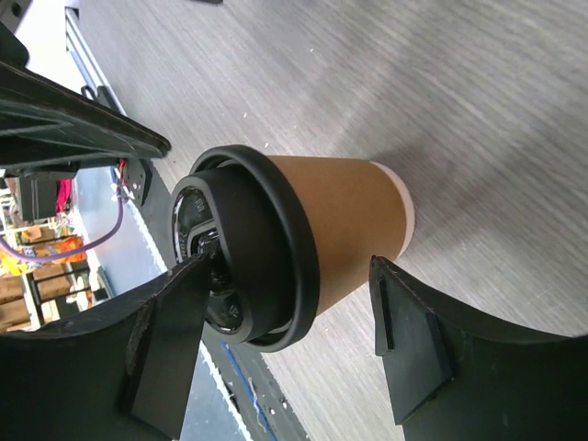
The estimated depth of pixel (x=424, y=401) from the camera is 9 cm.
Looking at pixel (x=198, y=57) and pixel (x=152, y=427), the one further back is pixel (x=198, y=57).
The camera sees pixel (x=374, y=83) at a depth of 19 cm.
When pixel (x=109, y=136) and pixel (x=371, y=417) are compared by distance to the camera, the closer is pixel (x=109, y=136).
In camera coordinates, pixel (x=47, y=332) has a depth of 6 cm.
Measured in 3D, the distance from pixel (x=374, y=83) to pixel (x=109, y=136) is 13 cm.
Pixel (x=198, y=57) lies at a distance from pixel (x=47, y=332) of about 31 cm.
